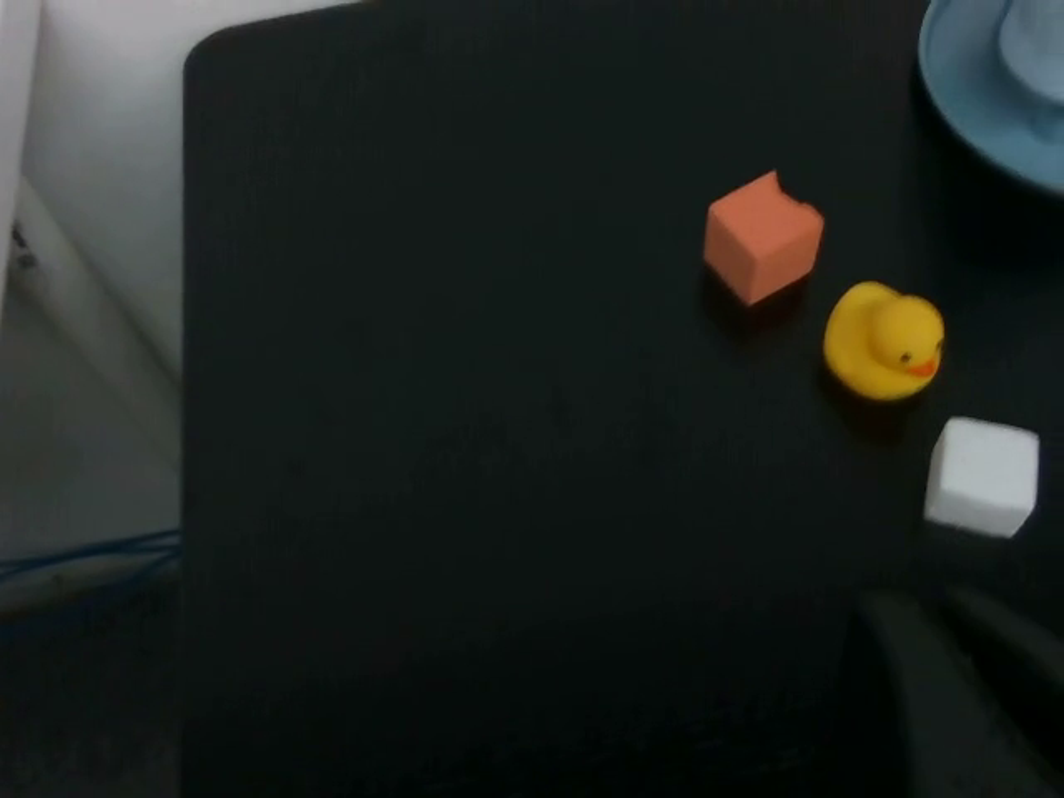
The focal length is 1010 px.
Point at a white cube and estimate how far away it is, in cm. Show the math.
Position in the image: (981, 476)
Edges: (973, 532), (994, 423)
Apparent size = √((994 - 973)² + (532 - 423)²) = 111 px
Actual size ≈ 4.5 cm
Depth = focal length × actual size / apparent size = 1010 × 4.5 / 111 = 40.9 cm
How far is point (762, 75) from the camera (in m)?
0.570
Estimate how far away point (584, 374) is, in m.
0.474
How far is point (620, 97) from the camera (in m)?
0.572
